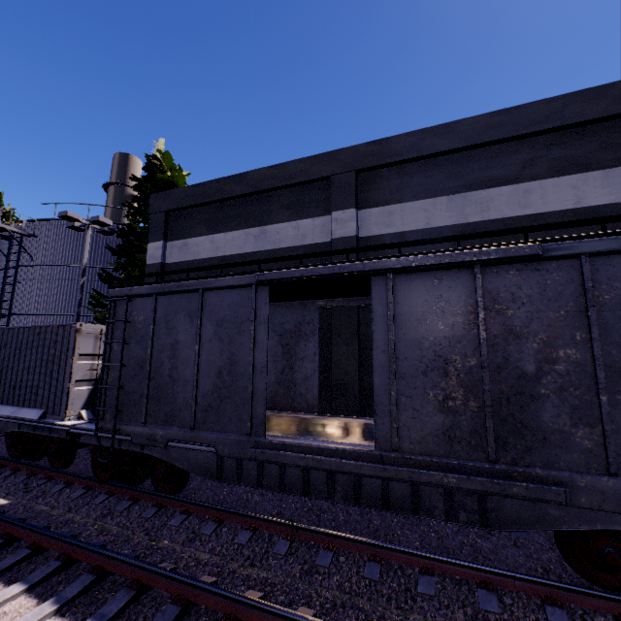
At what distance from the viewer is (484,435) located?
4.50 meters

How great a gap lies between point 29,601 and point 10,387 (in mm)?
7761

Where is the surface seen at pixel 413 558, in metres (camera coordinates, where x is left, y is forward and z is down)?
(-1.61, 4.84, 3.86)

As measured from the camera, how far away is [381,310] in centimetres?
530

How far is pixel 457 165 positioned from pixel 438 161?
64cm

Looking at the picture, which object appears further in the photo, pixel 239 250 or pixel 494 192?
pixel 239 250

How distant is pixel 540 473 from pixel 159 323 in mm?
7408

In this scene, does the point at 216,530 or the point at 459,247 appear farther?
the point at 216,530

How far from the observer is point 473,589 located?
4.38 meters

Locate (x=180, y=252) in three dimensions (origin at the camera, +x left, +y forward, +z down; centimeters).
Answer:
(586, 1405, -261)

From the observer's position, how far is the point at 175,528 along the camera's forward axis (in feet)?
19.6

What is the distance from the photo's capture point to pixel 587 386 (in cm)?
416

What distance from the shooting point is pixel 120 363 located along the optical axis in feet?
23.2

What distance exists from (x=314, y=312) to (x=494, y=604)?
6.54 m

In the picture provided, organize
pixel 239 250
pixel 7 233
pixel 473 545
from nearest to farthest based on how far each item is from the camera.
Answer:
pixel 473 545, pixel 239 250, pixel 7 233

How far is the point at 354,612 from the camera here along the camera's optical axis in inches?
160

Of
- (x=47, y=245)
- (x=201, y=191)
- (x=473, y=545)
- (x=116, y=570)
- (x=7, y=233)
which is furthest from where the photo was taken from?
(x=7, y=233)

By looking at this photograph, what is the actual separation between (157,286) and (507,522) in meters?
7.77

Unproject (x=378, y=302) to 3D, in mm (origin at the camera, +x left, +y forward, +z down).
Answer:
(-1176, 5340, -142)

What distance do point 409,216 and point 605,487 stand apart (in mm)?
8543

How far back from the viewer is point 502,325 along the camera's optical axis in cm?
462

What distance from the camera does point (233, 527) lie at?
233 inches

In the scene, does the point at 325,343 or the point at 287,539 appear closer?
the point at 287,539
